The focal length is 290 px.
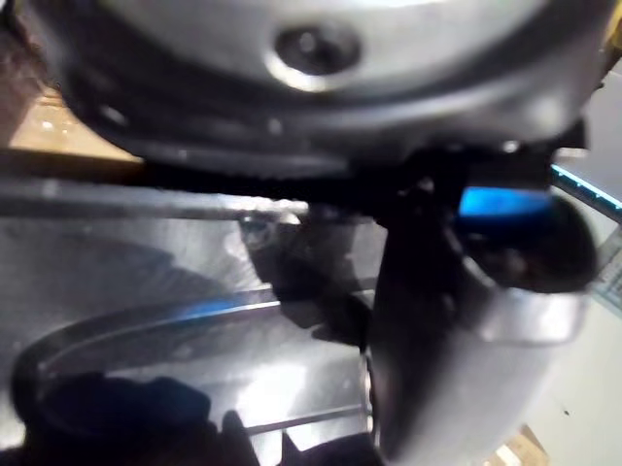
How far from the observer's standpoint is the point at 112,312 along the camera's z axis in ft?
0.238

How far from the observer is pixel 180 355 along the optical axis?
0.083 metres

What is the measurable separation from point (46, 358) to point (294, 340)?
0.060m

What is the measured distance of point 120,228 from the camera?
0.063 m

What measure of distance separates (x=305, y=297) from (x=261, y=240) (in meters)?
0.023

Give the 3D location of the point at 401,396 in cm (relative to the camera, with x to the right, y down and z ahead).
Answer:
(1.6, 3.1, 6.1)

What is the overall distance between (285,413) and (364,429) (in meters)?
0.029

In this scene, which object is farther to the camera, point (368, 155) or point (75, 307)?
point (75, 307)

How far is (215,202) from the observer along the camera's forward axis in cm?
6.6

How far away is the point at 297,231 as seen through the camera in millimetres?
74

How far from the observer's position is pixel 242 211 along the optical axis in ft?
0.225

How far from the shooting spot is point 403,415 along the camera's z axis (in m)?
0.061

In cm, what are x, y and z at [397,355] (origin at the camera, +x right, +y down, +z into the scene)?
(1.5, 2.2, 6.1)

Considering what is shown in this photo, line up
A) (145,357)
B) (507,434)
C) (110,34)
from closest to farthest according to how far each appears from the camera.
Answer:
(110,34)
(507,434)
(145,357)

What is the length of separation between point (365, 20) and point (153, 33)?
2.8 cm

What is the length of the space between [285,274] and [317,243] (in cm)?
1.3

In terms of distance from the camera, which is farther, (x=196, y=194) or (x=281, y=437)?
(x=281, y=437)

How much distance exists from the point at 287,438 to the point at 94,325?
63mm

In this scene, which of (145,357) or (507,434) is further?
(145,357)

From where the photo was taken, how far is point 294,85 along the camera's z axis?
0.041m

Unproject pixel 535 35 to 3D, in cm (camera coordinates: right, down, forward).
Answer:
(2.7, -2.7, 3.6)

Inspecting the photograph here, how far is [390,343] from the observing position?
0.063 meters

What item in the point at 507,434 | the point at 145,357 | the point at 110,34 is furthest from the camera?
the point at 145,357
